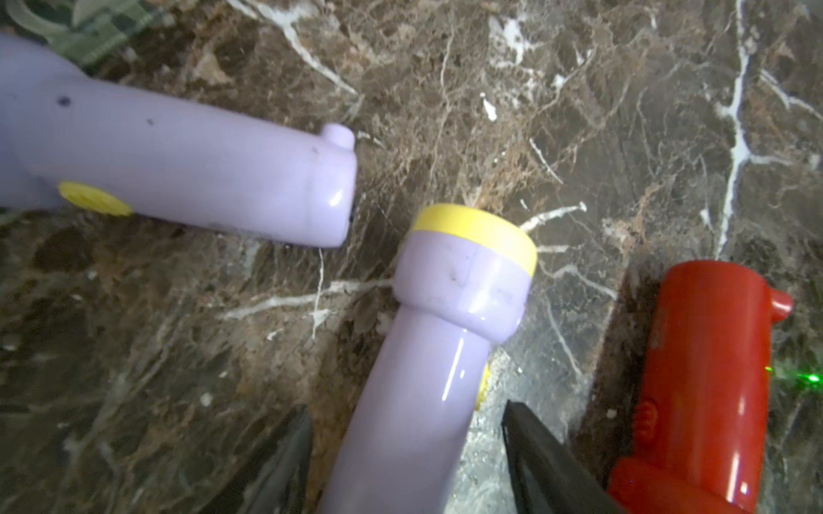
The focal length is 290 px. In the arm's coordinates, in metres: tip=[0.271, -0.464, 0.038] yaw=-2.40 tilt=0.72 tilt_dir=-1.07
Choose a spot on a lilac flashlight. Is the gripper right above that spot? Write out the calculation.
Lilac flashlight: pixel (445, 333)
Going straight down, the gripper lands at: (407, 419)
Gap right in the picture ≈ 0.007 m
Gap up in the picture ≈ 0.026 m
Picture right, in the arm's axes = (cos(yaw), sin(yaw)) = (cos(-2.40), sin(-2.40)) = (-0.737, -0.675)
Picture up, in the arm's axes = (-sin(yaw), cos(yaw)) = (0.675, -0.737)
Move = gap right * picture right + gap up * picture up = 0.007 * (-0.737, -0.675) + 0.026 * (0.675, -0.737) = (0.012, -0.024) m
Goal = tip + move = (0.271, -0.464) + (0.012, -0.024) = (0.283, -0.488) m
Length of the move = sqrt(0.012^2 + (-0.024)^2) = 0.027 m
Lined up (within 0.02 m)? 0.027 >= 0.02, so no
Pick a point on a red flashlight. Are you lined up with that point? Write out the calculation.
Red flashlight: pixel (703, 378)
Going straight down, the gripper lands at: (407, 419)
Gap right in the picture ≈ 0.115 m
Gap up in the picture ≈ 0.010 m
Picture right, in the arm's axes = (cos(yaw), sin(yaw)) = (cos(-2.40), sin(-2.40)) = (-0.737, -0.675)
Picture up, in the arm's axes = (-sin(yaw), cos(yaw)) = (0.675, -0.737)
Move = gap right * picture right + gap up * picture up = 0.115 * (-0.737, -0.675) + 0.010 * (0.675, -0.737) = (-0.078, -0.085) m
Goal = tip + move = (0.271, -0.464) + (-0.078, -0.085) = (0.193, -0.549) m
Length of the move = sqrt((-0.078)^2 + (-0.085)^2) = 0.115 m
Lined up (within 0.02 m)? 0.115 >= 0.02, so no
